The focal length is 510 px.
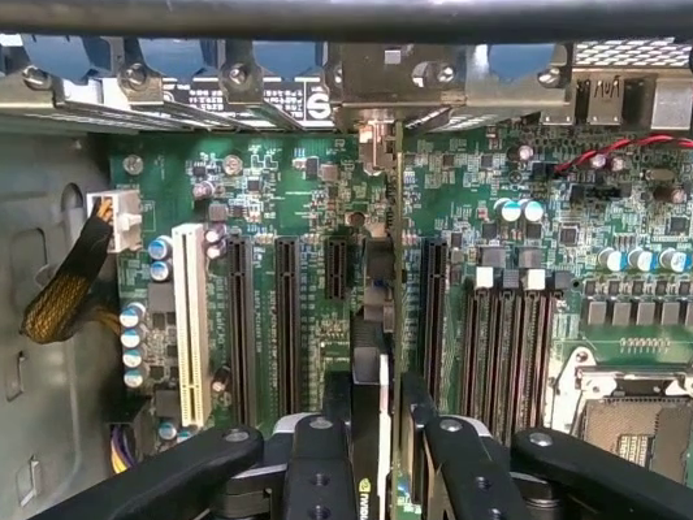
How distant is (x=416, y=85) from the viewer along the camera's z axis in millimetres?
101

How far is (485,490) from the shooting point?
8.4 cm

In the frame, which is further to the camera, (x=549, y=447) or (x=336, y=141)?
(x=336, y=141)

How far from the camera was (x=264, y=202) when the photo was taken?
0.214 metres

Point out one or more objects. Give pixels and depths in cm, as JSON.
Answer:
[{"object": "gpu", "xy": [381, 362], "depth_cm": 14.7}, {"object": "CPU socket", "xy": [639, 419], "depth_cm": 23.1}, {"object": "motherboard", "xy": [269, 191], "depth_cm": 21.3}]

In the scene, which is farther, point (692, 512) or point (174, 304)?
point (174, 304)

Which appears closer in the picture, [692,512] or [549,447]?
[692,512]

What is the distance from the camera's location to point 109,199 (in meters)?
0.191

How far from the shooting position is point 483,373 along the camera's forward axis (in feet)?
0.743

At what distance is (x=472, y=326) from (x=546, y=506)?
126mm

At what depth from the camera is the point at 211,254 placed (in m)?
0.207

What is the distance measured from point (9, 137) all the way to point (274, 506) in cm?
13.9

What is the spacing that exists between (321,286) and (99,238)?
0.091 meters

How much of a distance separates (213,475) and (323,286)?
0.431 feet

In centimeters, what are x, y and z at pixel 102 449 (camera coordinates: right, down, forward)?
(-10.8, 8.3, 22.2)

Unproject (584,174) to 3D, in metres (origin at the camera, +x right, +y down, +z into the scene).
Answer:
(0.098, -0.035, 0.211)

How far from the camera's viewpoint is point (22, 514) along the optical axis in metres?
0.170

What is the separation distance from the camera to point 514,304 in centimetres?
21.9
